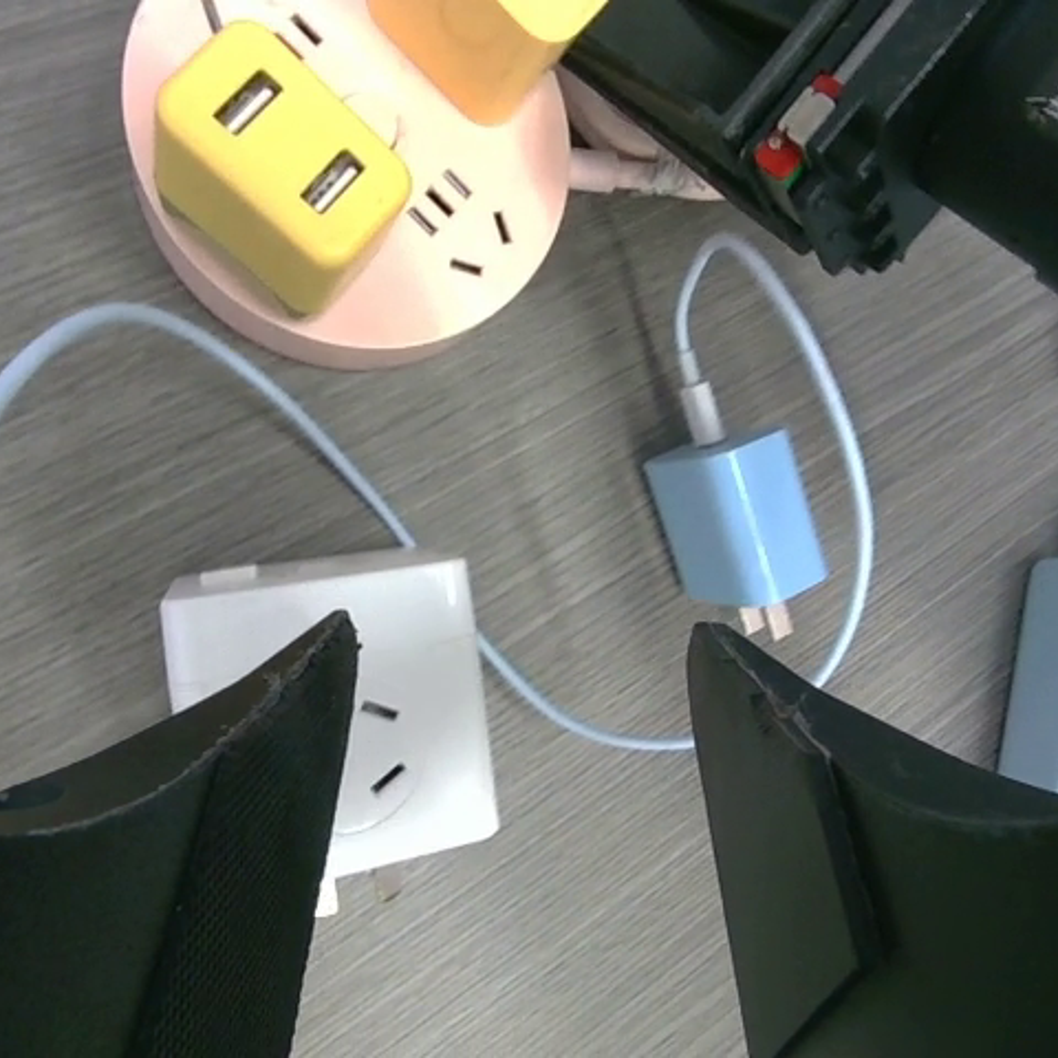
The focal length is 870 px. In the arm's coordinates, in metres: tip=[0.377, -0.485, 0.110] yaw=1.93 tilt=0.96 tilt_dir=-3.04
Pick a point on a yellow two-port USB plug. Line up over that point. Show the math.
Yellow two-port USB plug: at (278, 159)
Where the gripper would land: (479, 627)
Offset right in the image: about -0.042 m
Offset up in the image: about 0.084 m
Image right, in the arm's axes = (cos(yaw), sin(yaw)) = (cos(1.93), sin(1.93)) = (-0.352, 0.936)
Image up, in the arm's axes = (-sin(yaw), cos(yaw)) = (-0.936, -0.352)
Move = offset right * image right + offset up * image up = -0.042 * (-0.352, 0.936) + 0.084 * (-0.936, -0.352) = (-0.064, -0.069) m
Target = tip + move = (0.377, -0.485) + (-0.064, -0.069) = (0.313, -0.554) m
Length of the move = sqrt((-0.064)^2 + (-0.069)^2) = 0.094 m
Lined up to begin with (within 0.02 m)? 0.094 >= 0.02, so no
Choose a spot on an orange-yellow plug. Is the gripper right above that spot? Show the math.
Orange-yellow plug: at (483, 49)
Where the gripper would land: (479, 627)
Offset right in the image: about -0.001 m
Offset up in the image: about 0.121 m
Image right, in the arm's axes = (cos(yaw), sin(yaw)) = (cos(1.93), sin(1.93)) = (-0.352, 0.936)
Image up, in the arm's axes = (-sin(yaw), cos(yaw)) = (-0.936, -0.352)
Move = offset right * image right + offset up * image up = -0.001 * (-0.352, 0.936) + 0.121 * (-0.936, -0.352) = (-0.113, -0.044) m
Target = tip + move = (0.377, -0.485) + (-0.113, -0.044) = (0.264, -0.529) m
Length of the move = sqrt((-0.113)^2 + (-0.044)^2) = 0.121 m
Lined up (within 0.02 m)? 0.121 >= 0.02, so no
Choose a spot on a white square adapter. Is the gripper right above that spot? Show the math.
White square adapter: at (406, 684)
Where the gripper would land: (479, 627)
Offset right in the image: about -0.016 m
Offset up in the image: about -0.011 m
Image right, in the arm's axes = (cos(yaw), sin(yaw)) = (cos(1.93), sin(1.93)) = (-0.352, 0.936)
Image up, in the arm's axes = (-sin(yaw), cos(yaw)) = (-0.936, -0.352)
Move = offset right * image right + offset up * image up = -0.016 * (-0.352, 0.936) + (-0.011) * (-0.936, -0.352) = (0.016, -0.011) m
Target = tip + move = (0.377, -0.485) + (0.016, -0.011) = (0.393, -0.496) m
Length of the move = sqrt(0.016^2 + (-0.011)^2) = 0.019 m
Lined up (within 0.02 m)? 0.019 < 0.02, so yes
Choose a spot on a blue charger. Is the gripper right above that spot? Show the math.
Blue charger: at (735, 521)
Where the gripper would land: (479, 627)
Offset right in the image: about 0.071 m
Offset up in the image: about 0.025 m
Image right, in the arm's axes = (cos(yaw), sin(yaw)) = (cos(1.93), sin(1.93)) = (-0.352, 0.936)
Image up, in the arm's axes = (-sin(yaw), cos(yaw)) = (-0.936, -0.352)
Move = offset right * image right + offset up * image up = 0.071 * (-0.352, 0.936) + 0.025 * (-0.936, -0.352) = (-0.048, 0.058) m
Target = tip + move = (0.377, -0.485) + (-0.048, 0.058) = (0.329, -0.427) m
Length of the move = sqrt((-0.048)^2 + 0.058^2) = 0.075 m
Lined up (within 0.02 m)? 0.075 >= 0.02, so no
